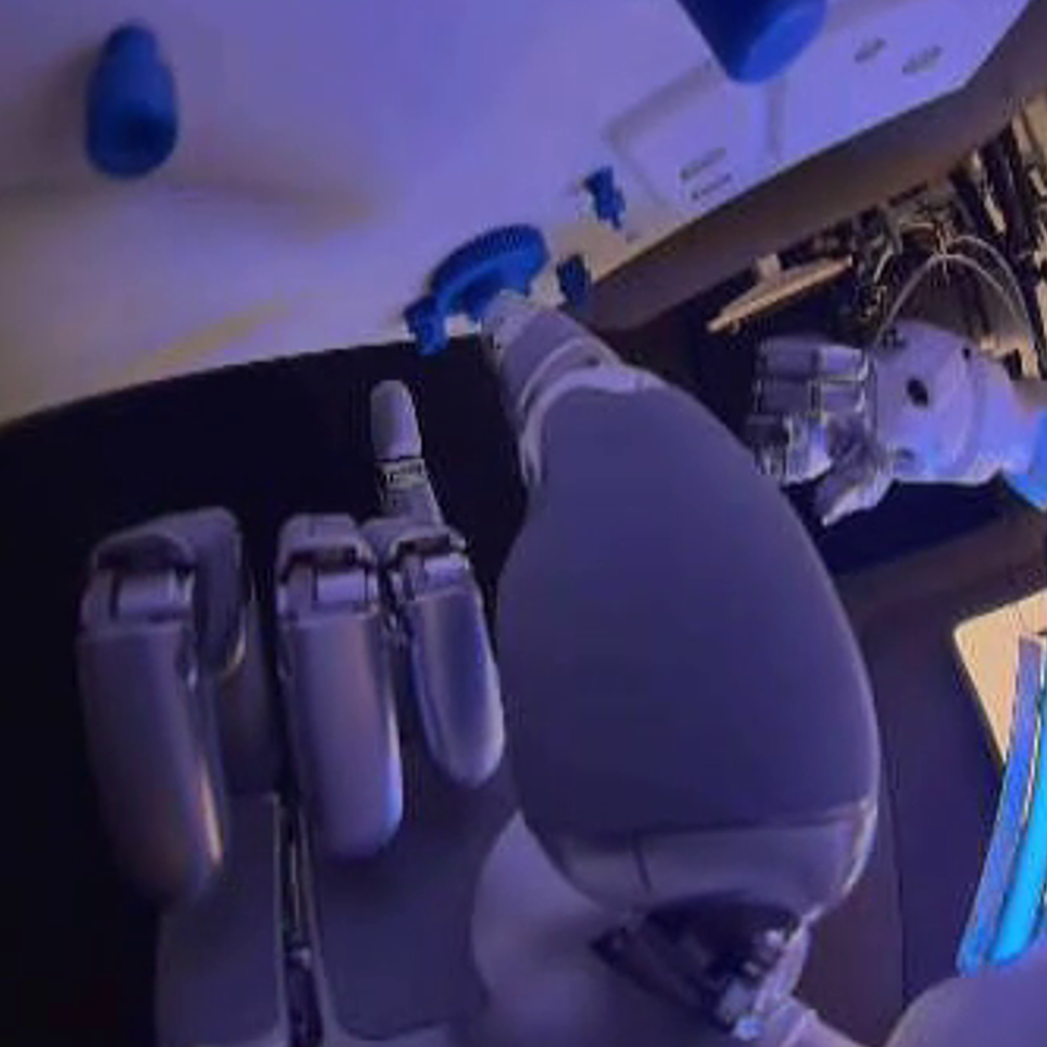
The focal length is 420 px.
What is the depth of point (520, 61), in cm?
8.2
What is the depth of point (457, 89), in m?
0.084
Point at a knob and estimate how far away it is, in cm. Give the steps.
Location: (476, 287)
Endpoints: (409, 323), (542, 238)
Size in pixels = √((542 − 409)² + (323 − 238)²) = 158 px
Physical size ≈ 7.4 cm
Depth = focal length × physical size / size in pixels = 420 × 7.4 / 158 = 19.7 cm
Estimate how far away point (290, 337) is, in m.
0.172
